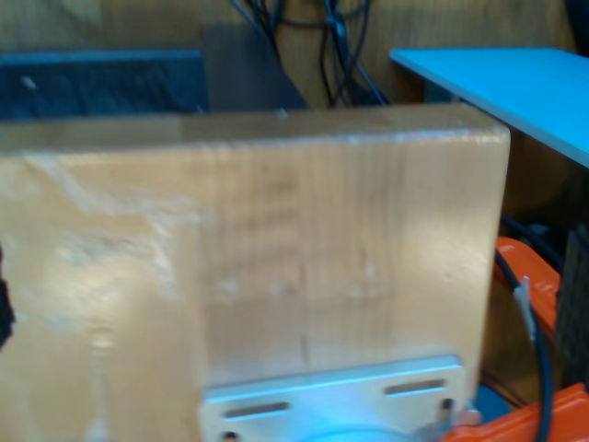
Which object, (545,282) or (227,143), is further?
(545,282)

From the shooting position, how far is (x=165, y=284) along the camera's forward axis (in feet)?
0.773

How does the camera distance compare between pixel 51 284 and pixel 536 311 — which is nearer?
pixel 51 284

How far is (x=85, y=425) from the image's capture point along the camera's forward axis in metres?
0.262

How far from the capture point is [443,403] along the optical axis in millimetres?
289

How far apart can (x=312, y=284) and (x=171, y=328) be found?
2.54 inches

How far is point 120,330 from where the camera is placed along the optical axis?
0.794 ft

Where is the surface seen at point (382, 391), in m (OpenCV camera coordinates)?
(0.040, 0.085, 0.277)

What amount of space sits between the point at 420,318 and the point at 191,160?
132mm

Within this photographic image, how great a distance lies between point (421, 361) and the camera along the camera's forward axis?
28.0 centimetres

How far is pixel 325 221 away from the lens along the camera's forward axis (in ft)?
0.771

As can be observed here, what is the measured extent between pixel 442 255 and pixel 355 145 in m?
0.070

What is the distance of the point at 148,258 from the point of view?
0.229m

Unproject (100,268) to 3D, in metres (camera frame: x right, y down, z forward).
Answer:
(-0.081, 0.020, 0.228)

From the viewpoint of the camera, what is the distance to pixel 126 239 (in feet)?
0.736

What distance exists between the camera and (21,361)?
0.241m

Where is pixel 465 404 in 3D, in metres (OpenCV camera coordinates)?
(0.085, 0.096, 0.293)

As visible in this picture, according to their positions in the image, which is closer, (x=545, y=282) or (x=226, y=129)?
(x=226, y=129)

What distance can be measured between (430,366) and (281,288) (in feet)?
0.290

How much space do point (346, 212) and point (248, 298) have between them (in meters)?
0.058

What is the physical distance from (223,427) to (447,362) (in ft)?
0.373
